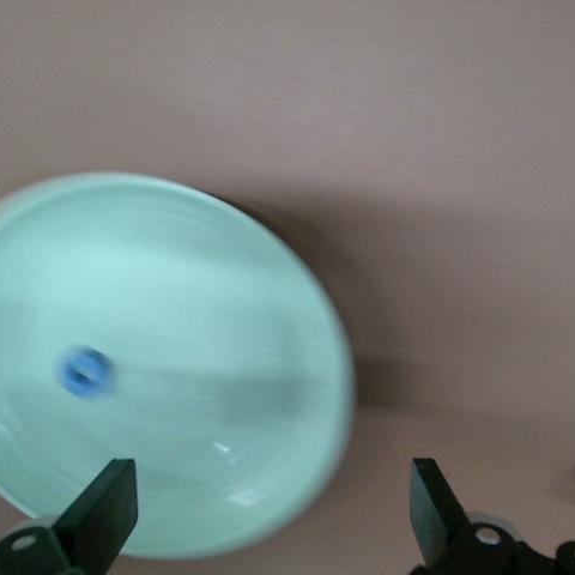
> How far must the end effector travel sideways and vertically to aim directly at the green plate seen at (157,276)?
Left by 6.1cm; up by 6.5cm.
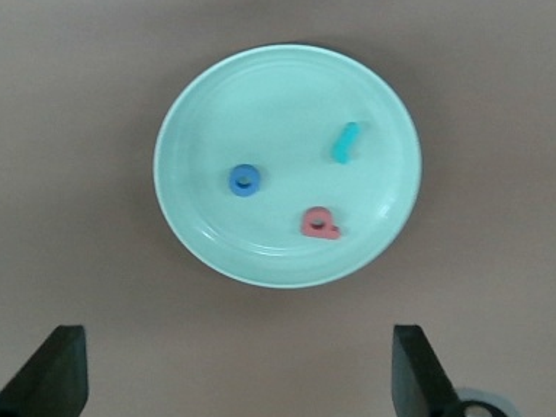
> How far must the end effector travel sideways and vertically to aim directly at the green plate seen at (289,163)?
Right by 2.0cm; up by 1.0cm.
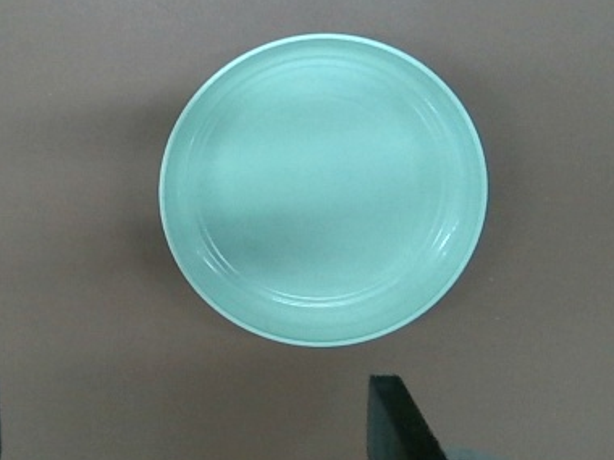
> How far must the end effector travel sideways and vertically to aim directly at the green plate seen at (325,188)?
Right by 7.4cm; up by 1.9cm.
